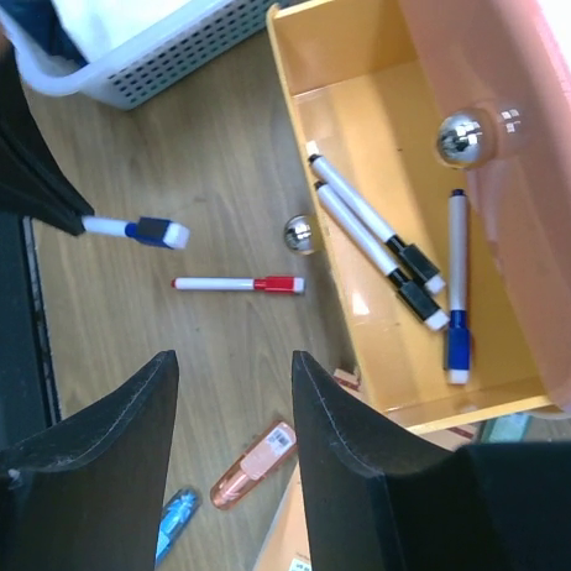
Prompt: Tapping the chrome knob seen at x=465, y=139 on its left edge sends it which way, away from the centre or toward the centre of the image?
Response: away from the centre

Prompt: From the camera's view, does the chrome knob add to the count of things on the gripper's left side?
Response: no

